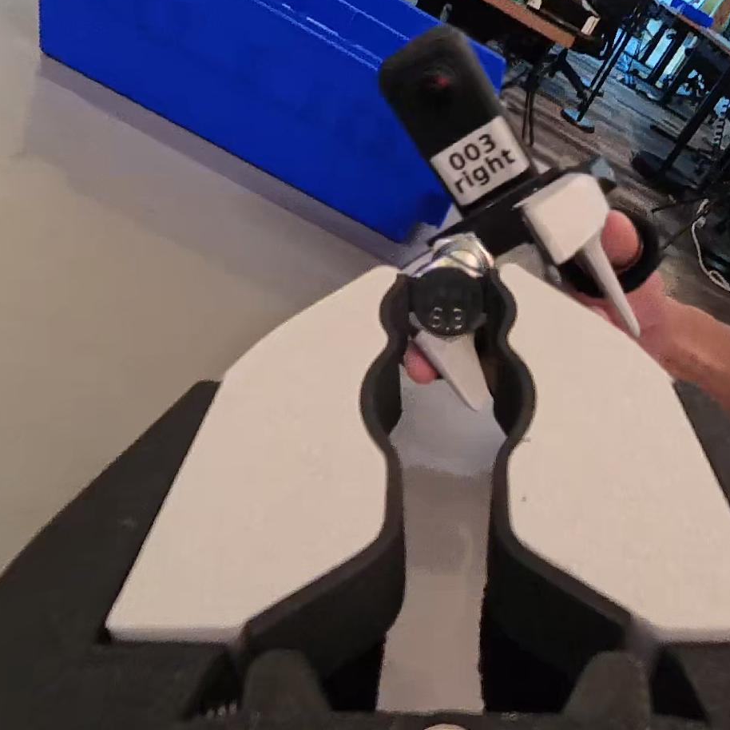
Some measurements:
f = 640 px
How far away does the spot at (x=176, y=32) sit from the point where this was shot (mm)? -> 392 mm
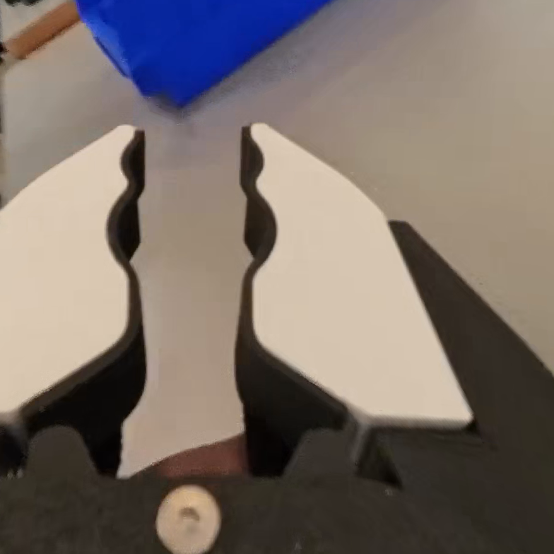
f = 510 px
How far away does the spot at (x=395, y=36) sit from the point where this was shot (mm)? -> 321 mm
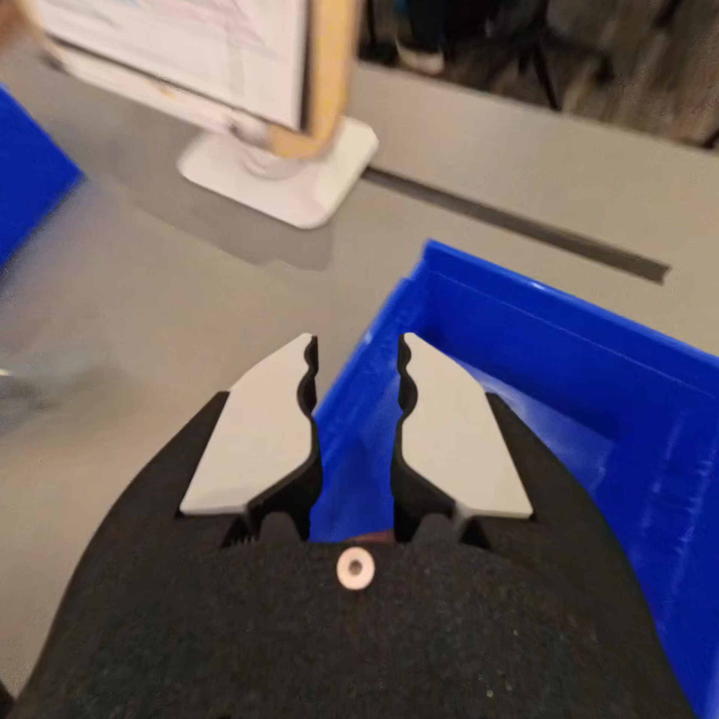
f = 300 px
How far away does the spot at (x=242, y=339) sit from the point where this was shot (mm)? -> 320 mm
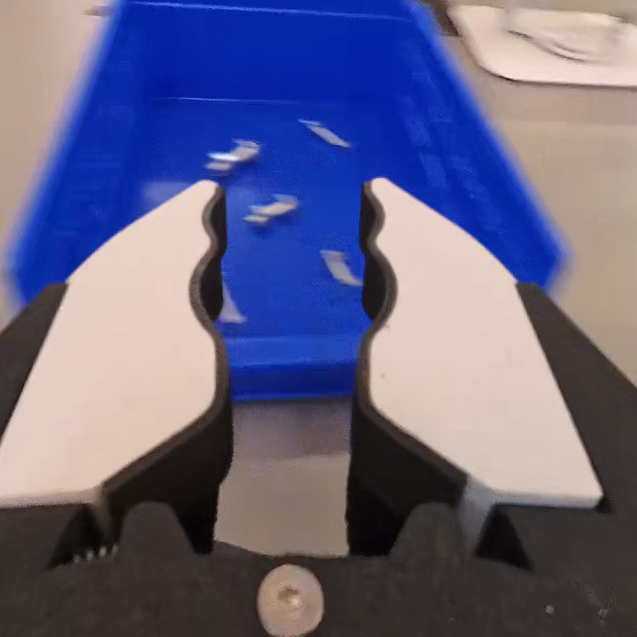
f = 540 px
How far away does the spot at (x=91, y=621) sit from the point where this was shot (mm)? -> 52 mm
